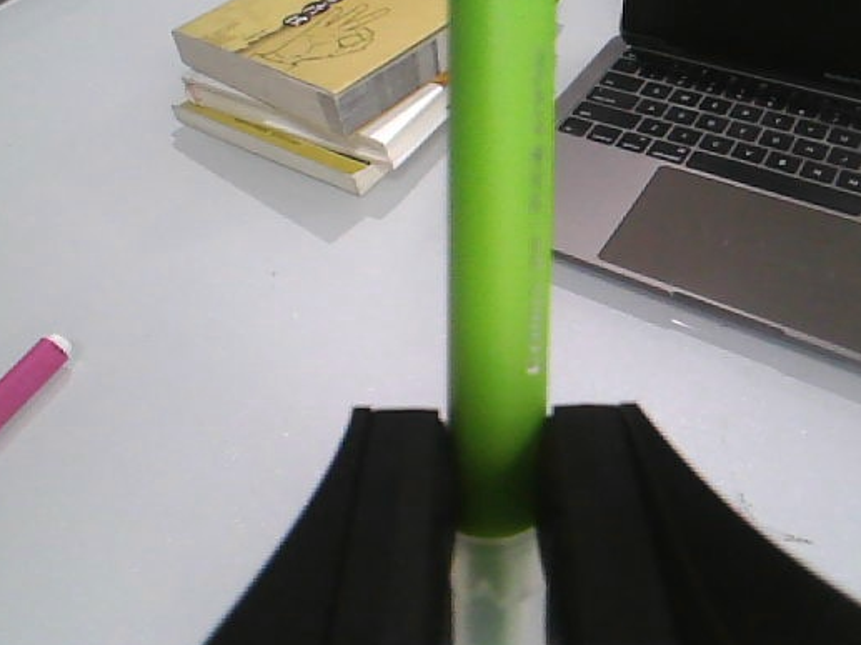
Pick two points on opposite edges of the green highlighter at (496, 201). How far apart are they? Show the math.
Actual size ≈ 1.3 cm
Edge pixels: (450, 201), (552, 201)
Size in the image = 552 - 450 = 102 px
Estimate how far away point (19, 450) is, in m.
0.364
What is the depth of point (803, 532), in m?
0.315
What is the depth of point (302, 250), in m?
0.445
